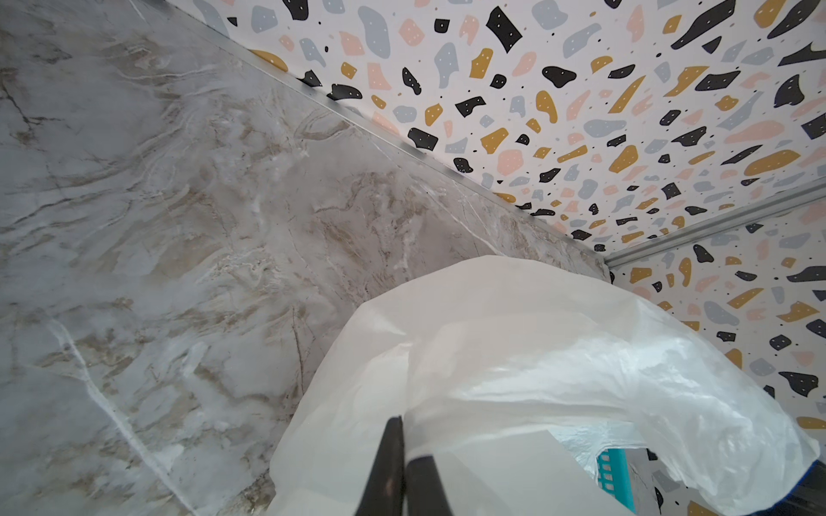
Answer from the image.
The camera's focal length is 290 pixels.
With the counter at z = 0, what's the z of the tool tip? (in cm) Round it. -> 25
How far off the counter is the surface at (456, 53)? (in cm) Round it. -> 14
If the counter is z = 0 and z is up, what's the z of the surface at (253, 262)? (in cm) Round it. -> 0
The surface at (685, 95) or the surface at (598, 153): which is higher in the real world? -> surface at (685, 95)
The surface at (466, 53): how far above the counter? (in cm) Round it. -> 15
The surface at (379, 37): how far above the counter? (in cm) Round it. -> 10
